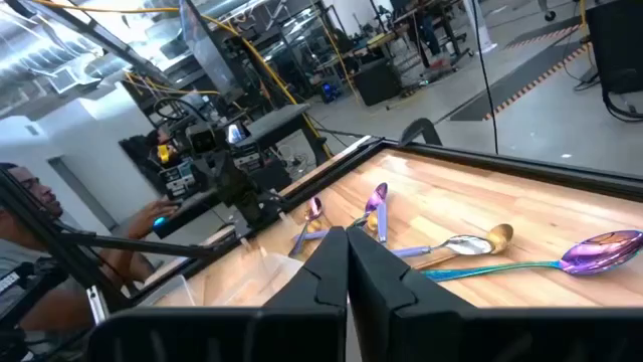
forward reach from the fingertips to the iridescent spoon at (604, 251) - 147 millimetres
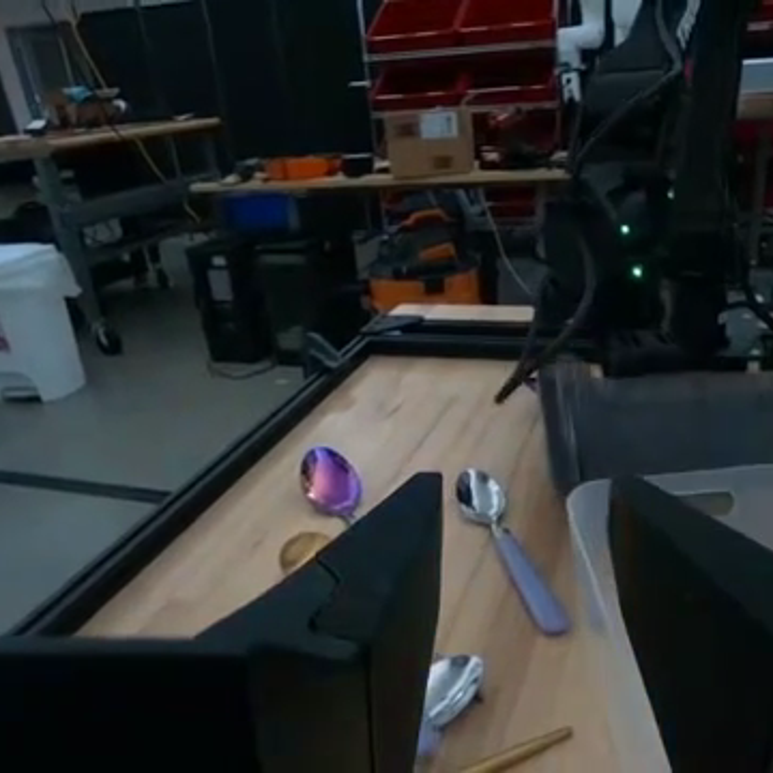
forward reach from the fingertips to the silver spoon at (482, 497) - 347 millimetres
